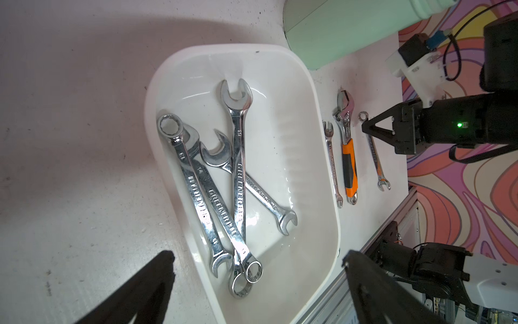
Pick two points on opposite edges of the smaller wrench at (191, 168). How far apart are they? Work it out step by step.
Real size ≈ 16.8 cm
Edge pixels: (171, 114), (229, 267)
Apparent size = √((229 − 171)² + (267 − 114)²) = 164 px
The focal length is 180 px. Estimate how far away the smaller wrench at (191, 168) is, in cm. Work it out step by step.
Distance = focal length × real size ÷ apparent size = 180 × 16.8 ÷ 164 = 18.4 cm
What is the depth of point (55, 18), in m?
0.127
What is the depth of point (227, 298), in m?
0.201
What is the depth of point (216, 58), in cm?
14.0
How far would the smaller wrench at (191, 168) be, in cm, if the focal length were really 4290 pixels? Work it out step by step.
Distance = focal length × real size ÷ apparent size = 4290 × 16.8 ÷ 164 = 439.5 cm
